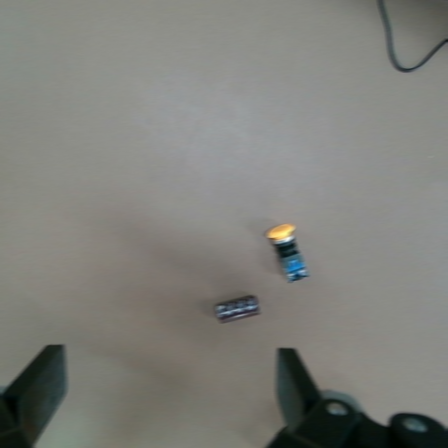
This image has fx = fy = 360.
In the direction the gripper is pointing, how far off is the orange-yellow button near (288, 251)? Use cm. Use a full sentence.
The gripper's remaining advance to be level with the orange-yellow button near (288, 251) is 35.5 centimetres.
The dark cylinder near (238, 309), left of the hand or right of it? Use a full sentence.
Compared with the jaws, the dark cylinder near (238, 309) is off to the right.
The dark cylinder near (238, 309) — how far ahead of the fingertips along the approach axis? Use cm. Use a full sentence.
The forward offset of the dark cylinder near (238, 309) from the gripper's fingertips along the tool axis is 36.7 centimetres.
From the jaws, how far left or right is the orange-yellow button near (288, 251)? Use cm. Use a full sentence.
Compared with the fingertips, the orange-yellow button near (288, 251) sits off to the side by 14.4 centimetres to the right.
